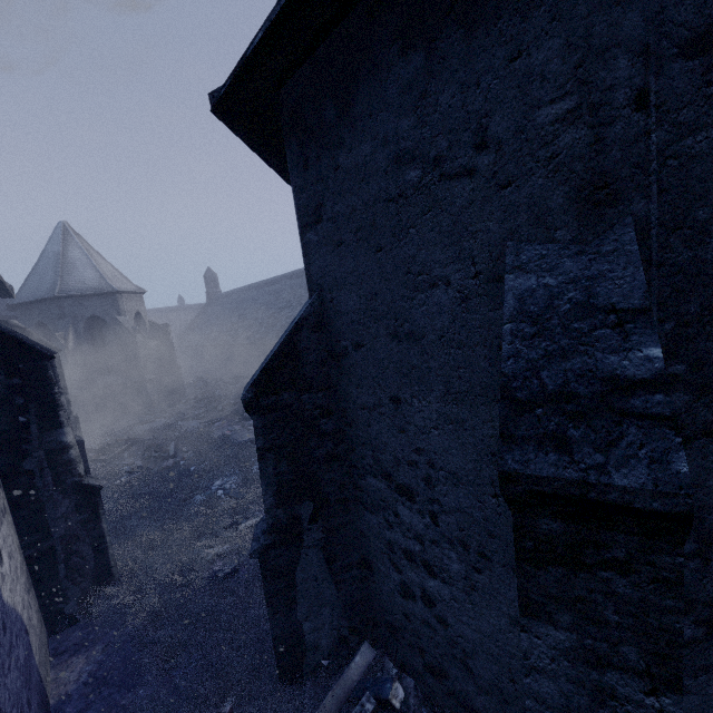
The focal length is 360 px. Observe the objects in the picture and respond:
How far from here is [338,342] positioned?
4.09 metres

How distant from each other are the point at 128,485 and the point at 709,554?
1319 cm

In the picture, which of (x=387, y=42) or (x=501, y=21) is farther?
(x=387, y=42)

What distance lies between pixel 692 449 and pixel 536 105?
7.82ft

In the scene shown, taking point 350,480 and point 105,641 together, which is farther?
point 105,641

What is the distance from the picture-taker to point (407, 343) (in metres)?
3.31

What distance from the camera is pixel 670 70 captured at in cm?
198

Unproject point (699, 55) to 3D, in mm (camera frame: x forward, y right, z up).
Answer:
(1970, 1893, 1665)

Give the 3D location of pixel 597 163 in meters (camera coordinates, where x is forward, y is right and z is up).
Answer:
(2.04, 1.38, 1.11)

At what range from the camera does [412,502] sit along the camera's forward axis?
3691 mm

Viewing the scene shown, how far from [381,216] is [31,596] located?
25.7 ft

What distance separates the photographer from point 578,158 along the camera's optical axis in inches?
80.9

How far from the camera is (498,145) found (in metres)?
2.37

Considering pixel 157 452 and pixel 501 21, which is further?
pixel 157 452

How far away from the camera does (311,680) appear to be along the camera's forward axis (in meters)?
4.56

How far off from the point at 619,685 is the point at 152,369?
26.4m

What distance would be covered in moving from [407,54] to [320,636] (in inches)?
245

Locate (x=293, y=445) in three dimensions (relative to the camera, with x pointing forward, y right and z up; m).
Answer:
(4.17, -0.74, -1.04)

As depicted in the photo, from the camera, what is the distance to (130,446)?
1503cm

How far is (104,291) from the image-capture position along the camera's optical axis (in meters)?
20.4

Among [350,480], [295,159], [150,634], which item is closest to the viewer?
[295,159]

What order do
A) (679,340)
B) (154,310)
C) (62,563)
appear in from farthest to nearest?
(154,310) → (62,563) → (679,340)

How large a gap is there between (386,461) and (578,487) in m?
2.53
